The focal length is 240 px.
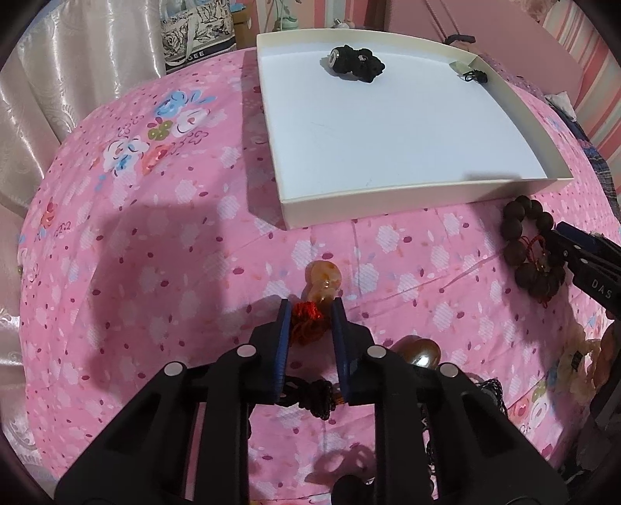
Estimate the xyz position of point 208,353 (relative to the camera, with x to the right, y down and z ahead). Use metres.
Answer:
(-0.057, 0.058, 0.116)

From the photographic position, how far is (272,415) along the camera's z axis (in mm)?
107

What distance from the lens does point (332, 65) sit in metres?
0.20

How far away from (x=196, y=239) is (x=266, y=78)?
0.586 ft

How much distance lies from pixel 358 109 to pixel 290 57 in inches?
4.89

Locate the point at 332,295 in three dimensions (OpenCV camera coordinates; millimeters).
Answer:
(12, 25, 128)

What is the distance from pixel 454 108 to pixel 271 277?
0.835 feet

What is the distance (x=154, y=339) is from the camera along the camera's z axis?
0.12 metres

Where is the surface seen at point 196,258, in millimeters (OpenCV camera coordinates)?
(-69, 6, 134)

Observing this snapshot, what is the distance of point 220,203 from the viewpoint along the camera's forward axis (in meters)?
0.15

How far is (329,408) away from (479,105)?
1.122 feet

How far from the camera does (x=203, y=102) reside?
0.595 feet

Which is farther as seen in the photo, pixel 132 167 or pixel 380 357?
pixel 132 167

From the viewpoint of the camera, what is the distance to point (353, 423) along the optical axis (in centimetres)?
10.5

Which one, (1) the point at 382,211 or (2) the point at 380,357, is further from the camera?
(1) the point at 382,211

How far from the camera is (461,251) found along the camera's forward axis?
0.14m

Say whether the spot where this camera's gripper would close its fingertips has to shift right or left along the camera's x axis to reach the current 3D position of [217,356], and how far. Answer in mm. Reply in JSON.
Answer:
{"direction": "left", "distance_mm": 51}

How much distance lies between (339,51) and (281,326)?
0.840 ft

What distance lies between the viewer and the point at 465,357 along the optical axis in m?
0.12

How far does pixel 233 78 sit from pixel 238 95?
0.04m

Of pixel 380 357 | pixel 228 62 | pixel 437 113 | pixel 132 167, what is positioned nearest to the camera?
pixel 380 357

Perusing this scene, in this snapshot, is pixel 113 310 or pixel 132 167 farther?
pixel 132 167

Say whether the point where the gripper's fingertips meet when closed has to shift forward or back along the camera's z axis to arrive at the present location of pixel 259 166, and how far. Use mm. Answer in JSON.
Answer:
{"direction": "forward", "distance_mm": 28}

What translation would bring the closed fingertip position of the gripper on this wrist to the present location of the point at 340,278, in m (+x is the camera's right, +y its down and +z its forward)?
(0.017, -0.018, 0.003)

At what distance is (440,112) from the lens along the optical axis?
0.19 meters

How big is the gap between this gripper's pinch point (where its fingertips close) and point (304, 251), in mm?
34

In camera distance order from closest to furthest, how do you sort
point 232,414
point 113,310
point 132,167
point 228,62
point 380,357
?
point 232,414 → point 380,357 → point 113,310 → point 132,167 → point 228,62
